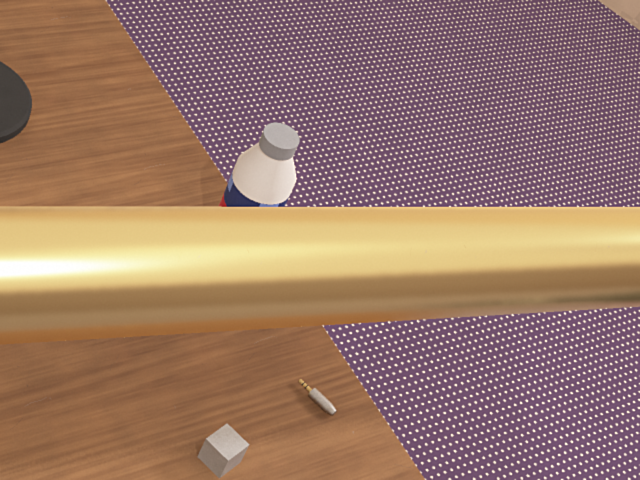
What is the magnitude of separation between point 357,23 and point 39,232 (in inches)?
99.93

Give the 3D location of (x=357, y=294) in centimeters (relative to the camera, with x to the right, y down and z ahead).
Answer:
(1.6, 2.3, 58.2)

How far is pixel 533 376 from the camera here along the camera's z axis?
95.95 inches

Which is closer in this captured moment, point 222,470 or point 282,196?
point 222,470

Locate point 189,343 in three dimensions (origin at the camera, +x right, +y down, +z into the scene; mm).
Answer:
(-103, 82, 1099)

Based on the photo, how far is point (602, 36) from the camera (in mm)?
3291

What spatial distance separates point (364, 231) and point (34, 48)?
0.765 m

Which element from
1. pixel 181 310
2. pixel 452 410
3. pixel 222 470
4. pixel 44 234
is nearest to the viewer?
pixel 44 234

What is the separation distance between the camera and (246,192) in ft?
3.668

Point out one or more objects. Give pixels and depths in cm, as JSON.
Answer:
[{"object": "block", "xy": [223, 450], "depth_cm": 101.0}]

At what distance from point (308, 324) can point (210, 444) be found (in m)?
0.449

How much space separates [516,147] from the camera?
287.8cm

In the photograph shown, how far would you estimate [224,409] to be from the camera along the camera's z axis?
3.499 feet

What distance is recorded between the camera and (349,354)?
2.327 metres

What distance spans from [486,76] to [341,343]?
920 mm

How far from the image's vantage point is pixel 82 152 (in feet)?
3.955

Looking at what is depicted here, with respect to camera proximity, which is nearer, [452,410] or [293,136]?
[293,136]

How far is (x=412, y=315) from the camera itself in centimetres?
61.3
